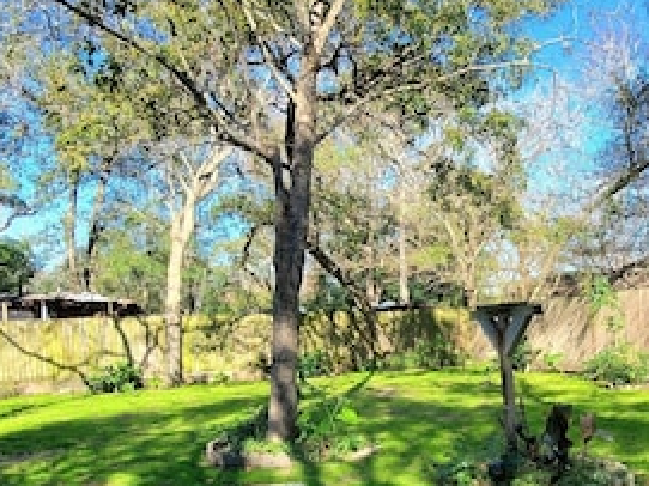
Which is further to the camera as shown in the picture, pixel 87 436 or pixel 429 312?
pixel 429 312

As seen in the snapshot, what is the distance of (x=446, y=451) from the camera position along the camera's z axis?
5890 mm

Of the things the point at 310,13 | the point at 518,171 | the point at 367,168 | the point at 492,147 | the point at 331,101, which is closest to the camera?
the point at 310,13

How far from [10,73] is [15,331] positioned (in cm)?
515

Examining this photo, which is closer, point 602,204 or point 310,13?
point 310,13

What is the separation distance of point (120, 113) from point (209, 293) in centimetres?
1619

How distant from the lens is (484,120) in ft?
36.8

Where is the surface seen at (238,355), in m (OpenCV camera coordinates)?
(-1.97, 2.73, 16.24)

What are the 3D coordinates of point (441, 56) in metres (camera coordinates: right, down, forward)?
(1.61, -2.42, 9.42)

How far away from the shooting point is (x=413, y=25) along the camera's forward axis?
9634 millimetres

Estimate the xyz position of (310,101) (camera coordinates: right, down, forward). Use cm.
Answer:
(-9, -124, 656)

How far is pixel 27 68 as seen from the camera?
48.5ft

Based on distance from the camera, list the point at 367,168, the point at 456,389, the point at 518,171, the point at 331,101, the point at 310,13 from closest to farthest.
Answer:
the point at 310,13, the point at 331,101, the point at 456,389, the point at 518,171, the point at 367,168

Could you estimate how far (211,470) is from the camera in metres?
5.90

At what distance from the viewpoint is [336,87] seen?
9.30 m

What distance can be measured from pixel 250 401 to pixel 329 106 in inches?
197

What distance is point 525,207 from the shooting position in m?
17.7

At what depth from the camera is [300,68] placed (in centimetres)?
675

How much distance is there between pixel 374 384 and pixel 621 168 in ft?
27.8

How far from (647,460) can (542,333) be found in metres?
9.33

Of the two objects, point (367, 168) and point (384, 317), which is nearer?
point (384, 317)

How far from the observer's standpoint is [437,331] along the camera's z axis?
16756mm

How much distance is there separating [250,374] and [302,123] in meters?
10.5
